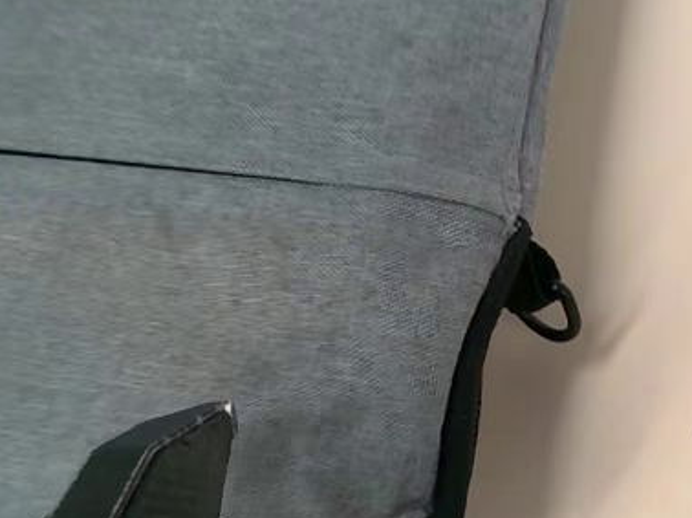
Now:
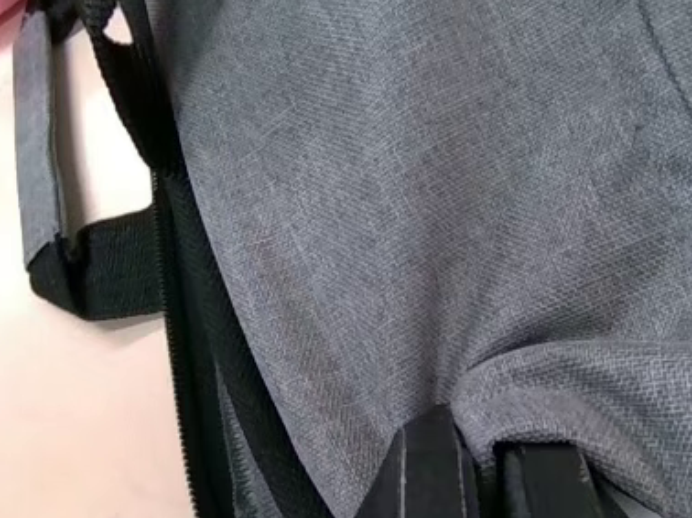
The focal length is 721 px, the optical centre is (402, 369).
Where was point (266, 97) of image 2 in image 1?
out of view
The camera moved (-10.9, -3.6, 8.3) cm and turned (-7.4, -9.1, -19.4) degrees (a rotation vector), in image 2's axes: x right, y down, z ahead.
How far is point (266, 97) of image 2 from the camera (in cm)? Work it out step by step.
Same point in image 1: out of view, so can't triangulate
Estimated depth ~ 11.6 cm
